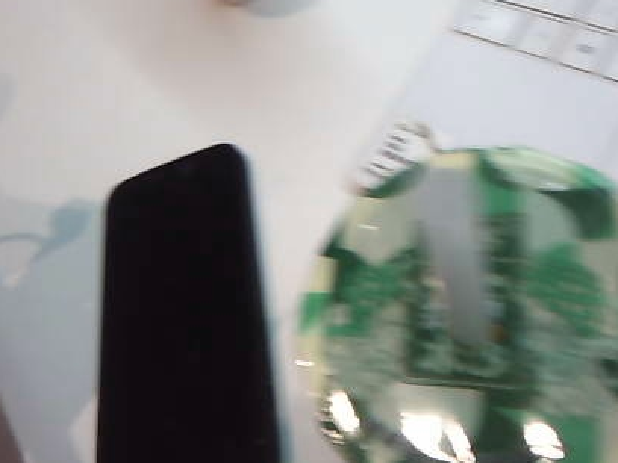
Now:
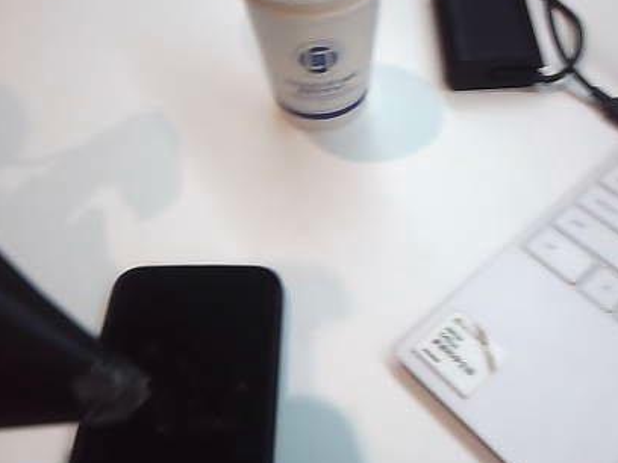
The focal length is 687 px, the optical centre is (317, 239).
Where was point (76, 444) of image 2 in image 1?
[102, 341]
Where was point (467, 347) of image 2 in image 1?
[411, 146]
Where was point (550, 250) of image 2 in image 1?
[480, 20]
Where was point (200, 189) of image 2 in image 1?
[159, 97]
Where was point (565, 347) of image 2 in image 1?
[506, 109]
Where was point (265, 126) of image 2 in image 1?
[202, 14]
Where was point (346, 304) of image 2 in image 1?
[301, 150]
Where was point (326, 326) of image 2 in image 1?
[287, 175]
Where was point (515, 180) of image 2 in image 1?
out of view
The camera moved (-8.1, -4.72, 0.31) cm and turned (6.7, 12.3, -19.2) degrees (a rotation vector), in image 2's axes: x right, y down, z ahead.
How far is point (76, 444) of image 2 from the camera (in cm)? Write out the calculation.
Same point in image 1: (102, 341)
Lens distortion: small
Without the rotation = (102, 341) rotated by (-6.7, -12.3, 19.2) degrees = (-118, 325)
Disparity in x = -118 − 76 = -194 px
Pixels from centre = -118 − 317 = -435 px
Depth = (focal length × move right − pixels from centre × move ahead) / disparity = (687 × (-8.1) − (-435) × 0.31) / (-194) = (-5564.7 − (-134.85)) / (-194) = -5429.85 / (-194) = 28.0 cm
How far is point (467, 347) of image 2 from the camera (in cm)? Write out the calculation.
Same point in image 1: (411, 146)
Lens distortion: small
Without the rotation = (411, 146) rotated by (-6.7, -12.3, 19.2) degrees = (277, 237)
Disparity in x = 277 − 467 = -190 px
Pixels from centre = 277 − 317 = -40 px
Depth = (focal length × move right − pixels from centre × move ahead) / disparity = (687 × (-8.1) − (-40) × 0.31) / (-190) = (-5564.7 − (-12.4)) / (-190) = -5552.3 / (-190) = 29.2 cm
